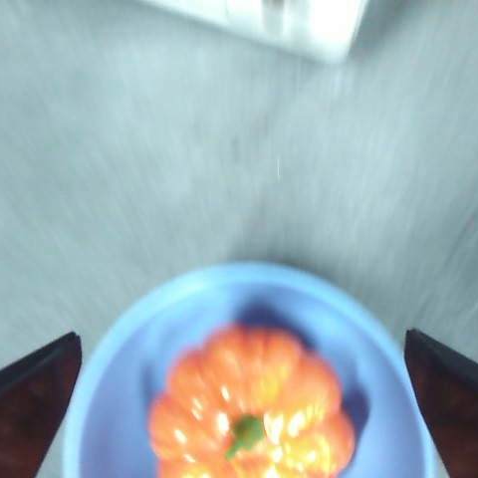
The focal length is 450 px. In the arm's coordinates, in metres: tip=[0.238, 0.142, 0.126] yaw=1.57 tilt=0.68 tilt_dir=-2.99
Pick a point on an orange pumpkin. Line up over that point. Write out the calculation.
Orange pumpkin: at (249, 407)
Where the gripper would land: (260, 354)
Offset right in the picture: about -0.004 m
Offset up in the picture: about -0.018 m
Picture right, in the arm's axes = (cos(yaw), sin(yaw)) = (cos(1.57), sin(1.57)) = (0.001, 1.000)
Picture up, in the arm's axes = (-sin(yaw), cos(yaw)) = (-1.000, 0.001)
Move = offset right * picture right + offset up * picture up = -0.004 * (0.001, 1.000) + (-0.018) * (-1.000, 0.001) = (0.018, -0.004) m
Target = tip + move = (0.238, 0.142) + (0.018, -0.004) = (0.256, 0.138) m
Distance to move = sqrt(0.018^2 + (-0.004)^2) = 0.018 m
Lined up before the move (within 0.02 m)? 0.018 < 0.02, so yes
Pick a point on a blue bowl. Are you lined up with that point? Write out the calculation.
Blue bowl: at (171, 321)
Where the gripper would land: (260, 354)
Offset right in the picture: about -0.040 m
Offset up in the picture: about 0.015 m
Picture right, in the arm's axes = (cos(yaw), sin(yaw)) = (cos(1.57), sin(1.57)) = (0.001, 1.000)
Picture up, in the arm's axes = (-sin(yaw), cos(yaw)) = (-1.000, 0.001)
Move = offset right * picture right + offset up * picture up = -0.040 * (0.001, 1.000) + 0.015 * (-1.000, 0.001) = (-0.015, -0.040) m
Target = tip + move = (0.238, 0.142) + (-0.015, -0.040) = (0.223, 0.102) m
Distance to move = sqrt((-0.015)^2 + (-0.040)^2) = 0.043 m
Lined up (within 0.02 m)? 0.043 >= 0.02, so no
